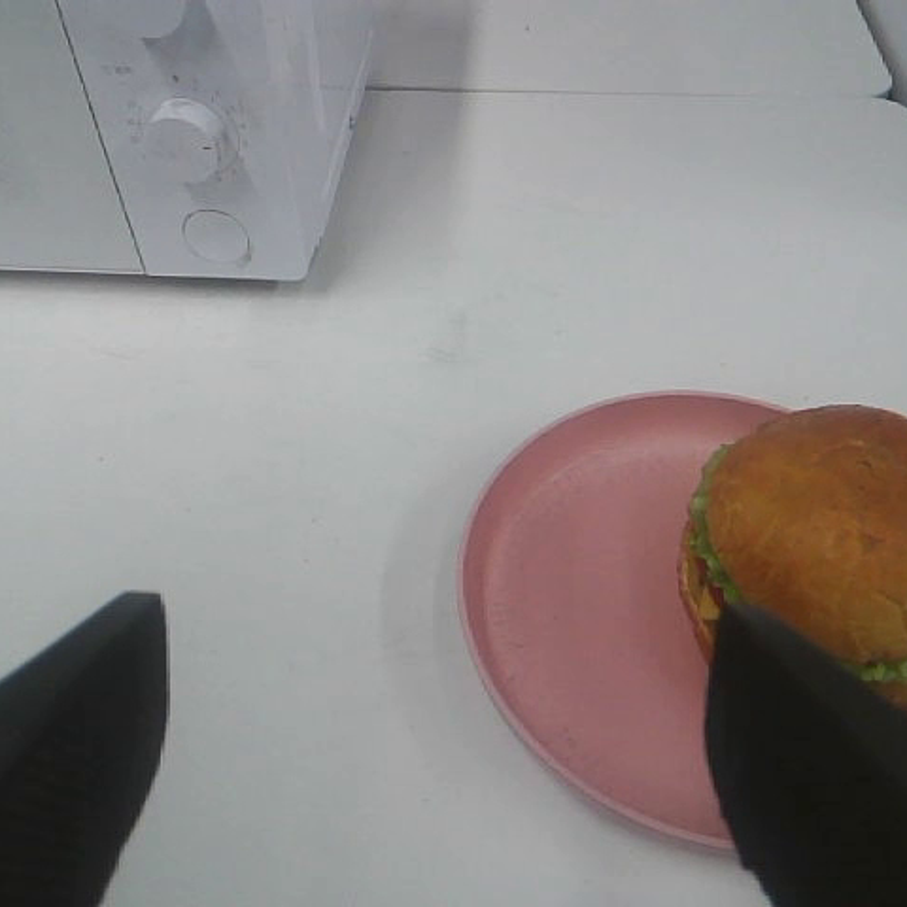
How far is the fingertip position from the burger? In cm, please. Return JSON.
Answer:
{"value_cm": 21.0}
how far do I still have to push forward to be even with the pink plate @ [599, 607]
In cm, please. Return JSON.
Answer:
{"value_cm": 22.7}
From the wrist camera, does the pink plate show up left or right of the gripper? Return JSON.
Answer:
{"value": "right"}
